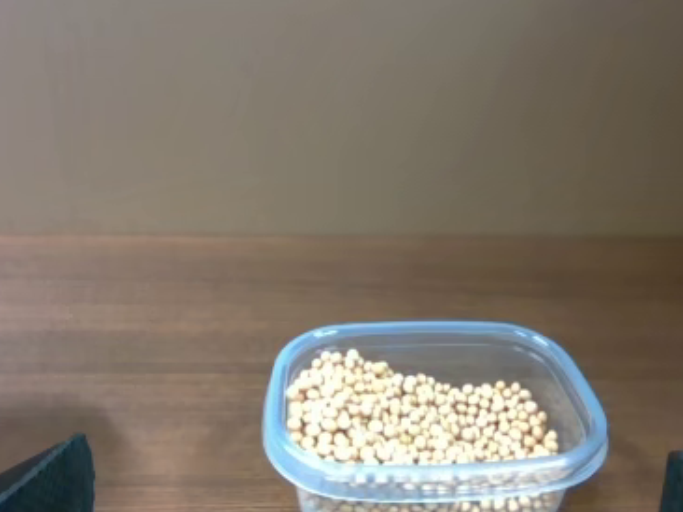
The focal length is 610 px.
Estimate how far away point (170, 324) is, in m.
0.47
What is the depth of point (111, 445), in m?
0.35
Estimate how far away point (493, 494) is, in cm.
25.4
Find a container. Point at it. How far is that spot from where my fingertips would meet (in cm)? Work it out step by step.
Where the fingertips would meet: pixel (386, 475), depth ~ 9.5 cm
Container: pixel (387, 509), depth ~ 26.3 cm
Forward = object depth - fingertip depth = 26.3 - 9.5 = 16.8 cm
Right of the fingertips ~ 0.0 cm
Down from the fingertips ~ 7.6 cm
Straight-line distance = sqrt(forward**2 + right**2 + down**2) = sqrt(16.8**2 + 0.0**2 + 7.6**2) = 18.4 cm
